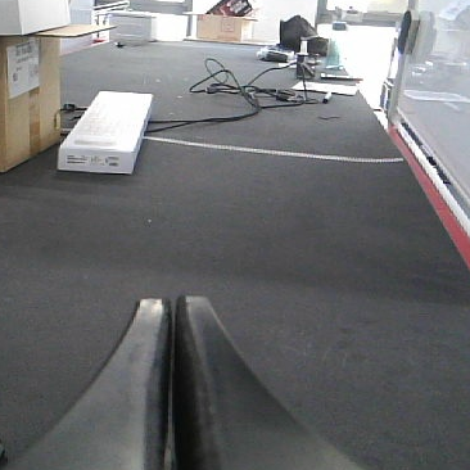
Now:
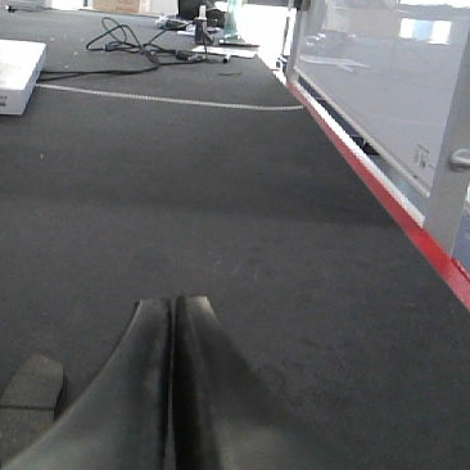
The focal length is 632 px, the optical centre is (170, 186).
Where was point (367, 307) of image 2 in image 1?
[451, 401]
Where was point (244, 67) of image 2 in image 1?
[345, 108]
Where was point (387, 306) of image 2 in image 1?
out of view
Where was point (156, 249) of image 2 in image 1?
[252, 328]
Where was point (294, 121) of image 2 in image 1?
[394, 176]
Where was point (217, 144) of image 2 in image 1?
[313, 206]
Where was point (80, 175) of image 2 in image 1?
[184, 243]
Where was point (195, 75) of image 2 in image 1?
[296, 119]
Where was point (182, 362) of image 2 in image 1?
on the gripper
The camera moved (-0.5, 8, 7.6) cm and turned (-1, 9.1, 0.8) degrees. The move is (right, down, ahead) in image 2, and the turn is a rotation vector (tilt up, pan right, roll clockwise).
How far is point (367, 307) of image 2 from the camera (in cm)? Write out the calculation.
In image 1: (451, 401)
Lens distortion: small
With the camera's turn undone = (451, 401) rotated by (1, -9.1, -0.8) degrees = (339, 374)
Shift in y = 374 - 307 = 67 px
Pixels from centre = 374 - 186 = 188 px
Depth = (focal length · move down - pixels from centre · move ahead) / shift = (632 · 8 - 188 · 7.6) / 67 = (5056 - 1428.8) / 67 = 3627.2 / 67 = 54.1 cm
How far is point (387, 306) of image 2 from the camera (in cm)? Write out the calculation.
In image 1: out of view, so can't triangulate
Depth ≈ 55.6 cm
